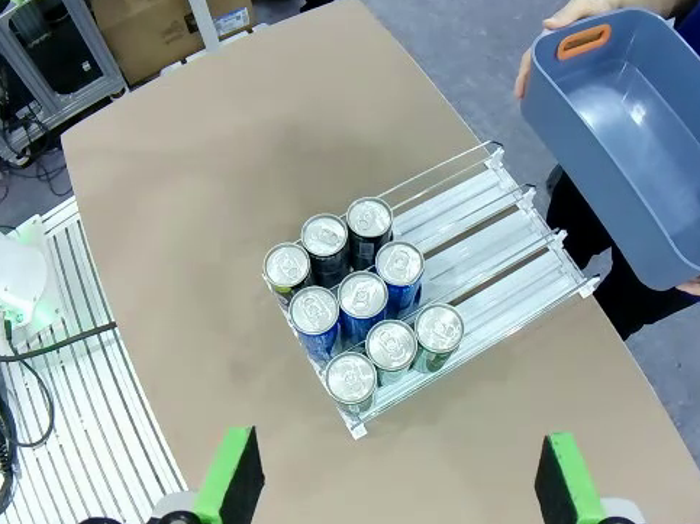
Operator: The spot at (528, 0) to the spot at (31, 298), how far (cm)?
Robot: 224.3 cm
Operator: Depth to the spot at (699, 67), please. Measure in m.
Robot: 0.443 m
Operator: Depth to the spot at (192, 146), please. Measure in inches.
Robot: 30.9 in
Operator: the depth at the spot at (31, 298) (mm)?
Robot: 814 mm
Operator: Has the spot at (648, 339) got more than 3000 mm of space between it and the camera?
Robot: No
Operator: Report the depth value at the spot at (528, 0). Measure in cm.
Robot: 207.4 cm
